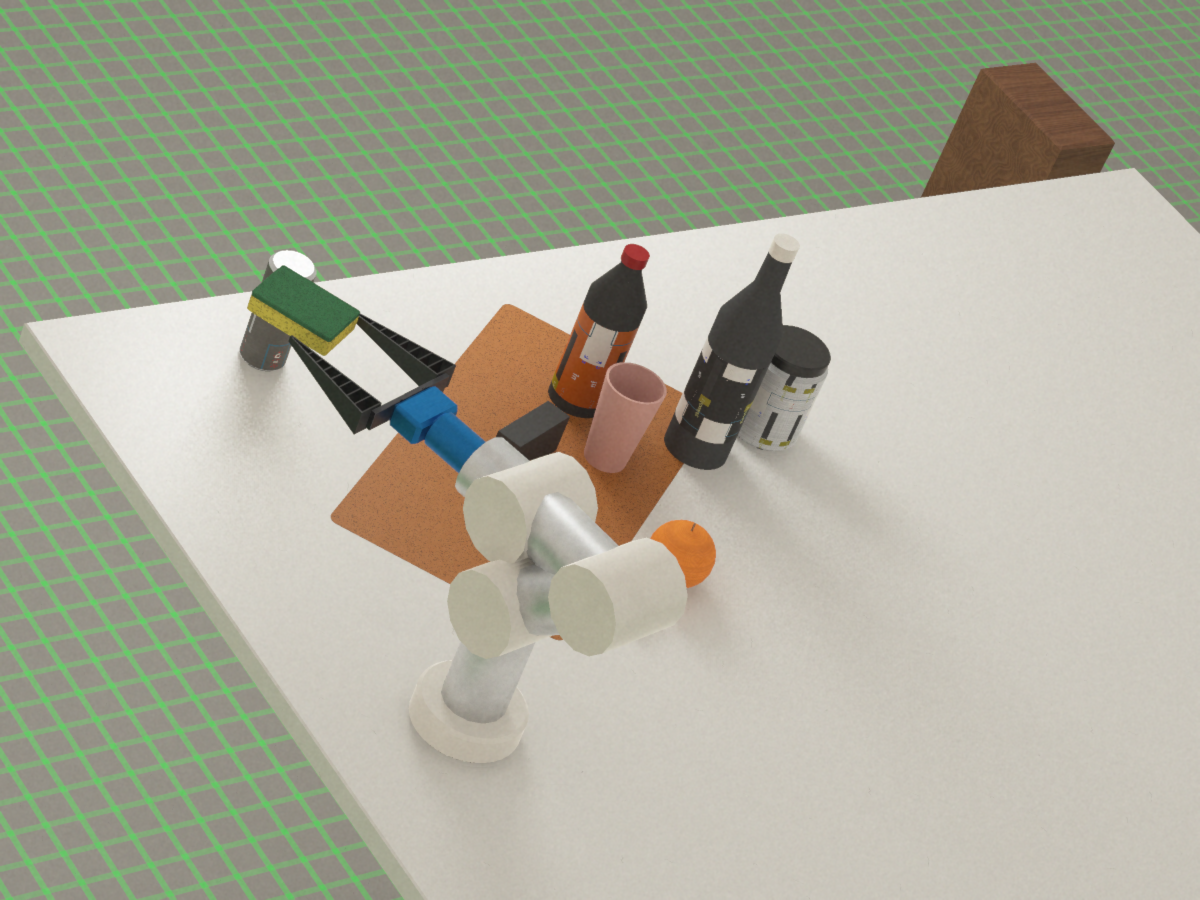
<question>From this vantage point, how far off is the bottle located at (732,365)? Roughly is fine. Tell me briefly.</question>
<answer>Around 3.9 m.</answer>
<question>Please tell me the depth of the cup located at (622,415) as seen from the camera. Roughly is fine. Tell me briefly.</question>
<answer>Approximately 3.9 m.</answer>
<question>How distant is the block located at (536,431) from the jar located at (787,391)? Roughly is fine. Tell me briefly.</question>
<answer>Approximately 0.3 m.</answer>
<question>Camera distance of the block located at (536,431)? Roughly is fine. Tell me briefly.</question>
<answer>3.9 m, roughly.</answer>
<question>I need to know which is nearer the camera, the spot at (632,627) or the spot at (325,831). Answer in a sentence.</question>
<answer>The spot at (632,627) is in front.</answer>
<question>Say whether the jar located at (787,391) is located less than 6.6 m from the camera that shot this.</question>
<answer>yep</answer>
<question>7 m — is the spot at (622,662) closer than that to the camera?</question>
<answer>yep</answer>
